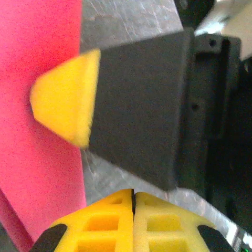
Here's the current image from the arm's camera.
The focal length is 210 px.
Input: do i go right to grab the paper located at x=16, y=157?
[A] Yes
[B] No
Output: B
